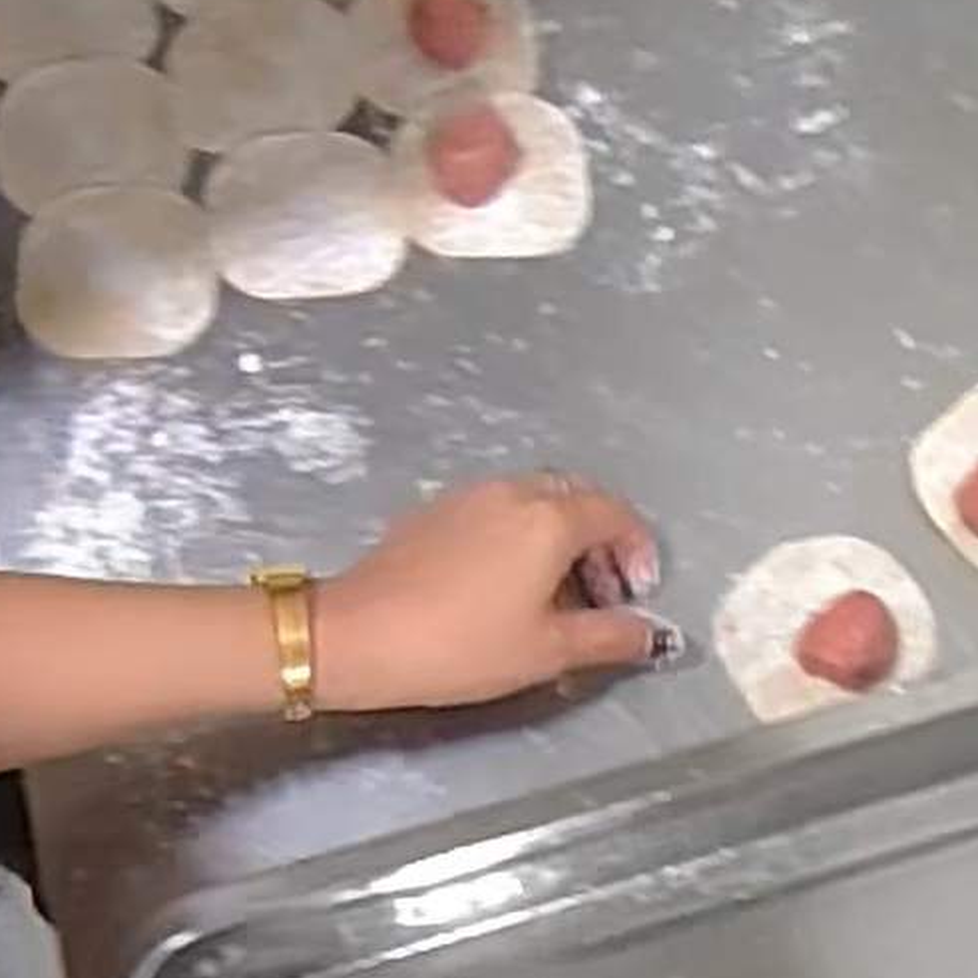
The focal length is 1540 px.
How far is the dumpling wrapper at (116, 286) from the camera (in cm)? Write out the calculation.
Opposite edges: (15, 274), (218, 275)
Actual size ≈ 8.5 cm
Size in the image = √((218 − 15)² + (275 − 274)²) = 203 px
Depth = focal length × actual size ÷ size in the image = 1540 × 8.5 ÷ 203 = 64.5 cm
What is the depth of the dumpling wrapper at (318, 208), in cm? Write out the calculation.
Opposite edges: (207, 218), (407, 218)
Actual size ≈ 8.5 cm
Size in the image = 407 − 207 = 200 px
Depth = focal length × actual size ÷ size in the image = 1540 × 8.5 ÷ 200 = 65.5 cm
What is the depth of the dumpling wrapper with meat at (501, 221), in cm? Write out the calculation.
Opposite edges: (394, 175), (590, 175)
Actual size ≈ 8.3 cm
Size in the image = 590 − 394 = 196 px
Depth = focal length × actual size ÷ size in the image = 1540 × 8.3 ÷ 196 = 65.2 cm
